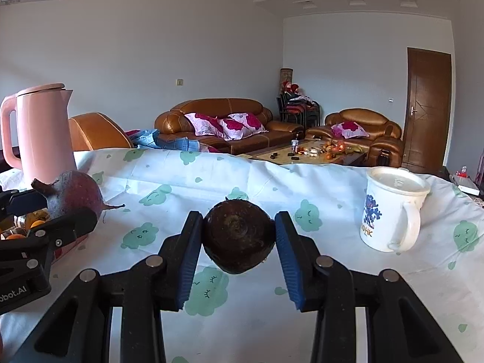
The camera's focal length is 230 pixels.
* **the cloud-print cloth near x=346, y=184/the smaller dark brown round fruit near x=238, y=236 farther from lens:** The cloud-print cloth.
* **the smaller dark brown round fruit near x=238, y=236_width:** 0.039 meters.
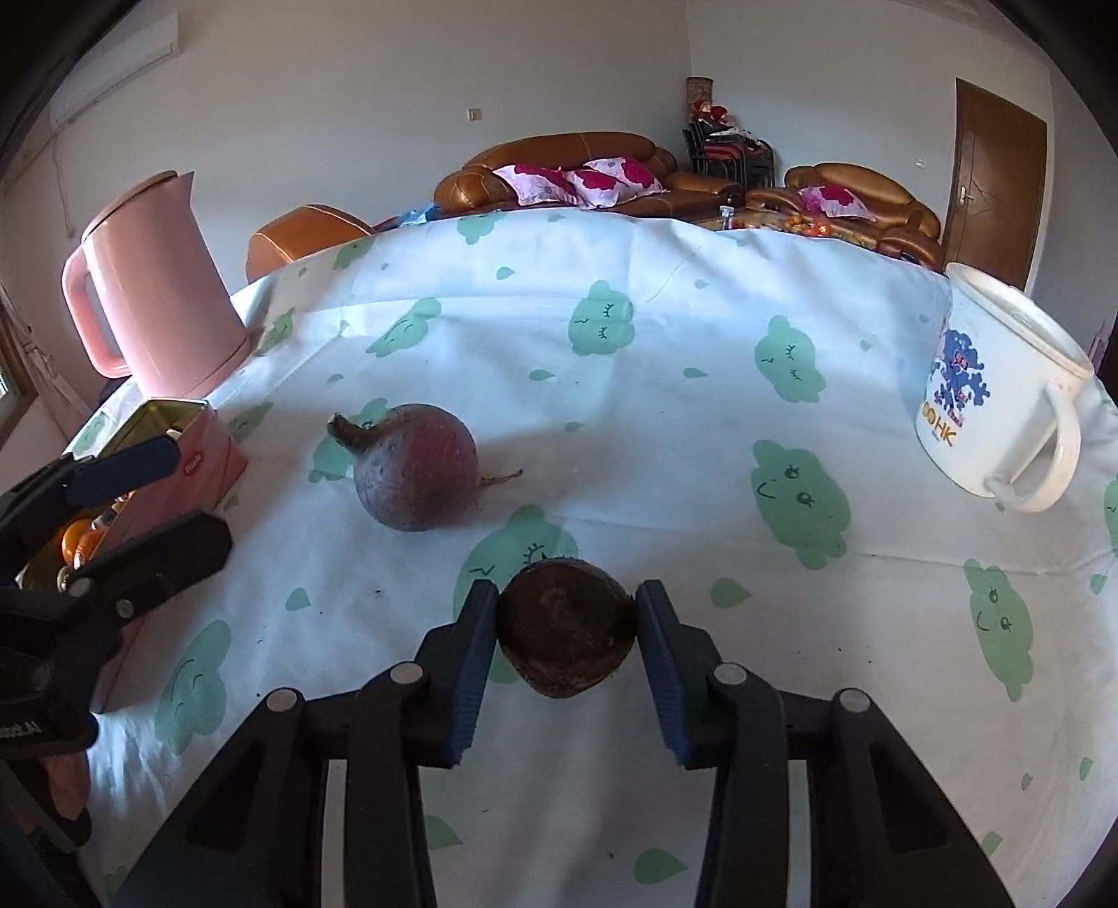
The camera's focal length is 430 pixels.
* **the brown round fruit near x=567, y=640_width:** 0.038 meters.
